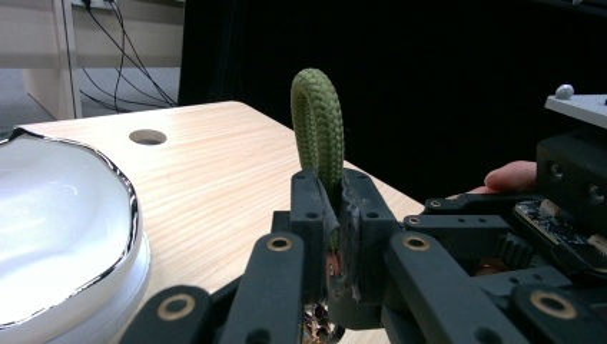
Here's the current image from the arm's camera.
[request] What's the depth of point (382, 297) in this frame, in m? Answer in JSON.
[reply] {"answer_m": 0.081}
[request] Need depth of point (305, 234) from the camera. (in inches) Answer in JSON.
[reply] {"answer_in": 3.1}
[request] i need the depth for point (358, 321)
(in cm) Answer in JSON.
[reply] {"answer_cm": 9.9}
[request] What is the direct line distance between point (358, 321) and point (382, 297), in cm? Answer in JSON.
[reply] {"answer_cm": 2.4}
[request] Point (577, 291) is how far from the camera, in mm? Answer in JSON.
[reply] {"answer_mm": 112}
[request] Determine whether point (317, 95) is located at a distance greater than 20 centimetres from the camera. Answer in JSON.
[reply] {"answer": false}
